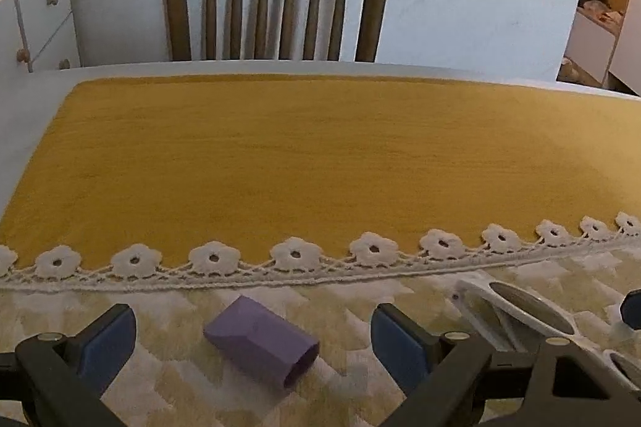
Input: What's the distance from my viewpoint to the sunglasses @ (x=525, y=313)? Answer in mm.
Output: 151 millimeters
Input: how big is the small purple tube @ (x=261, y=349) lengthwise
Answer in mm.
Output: 37 millimeters
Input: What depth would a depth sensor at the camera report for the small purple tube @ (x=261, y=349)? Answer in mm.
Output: 146 millimeters
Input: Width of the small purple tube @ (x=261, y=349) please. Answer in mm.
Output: 23 millimeters
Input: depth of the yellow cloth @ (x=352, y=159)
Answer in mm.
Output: 248 millimeters
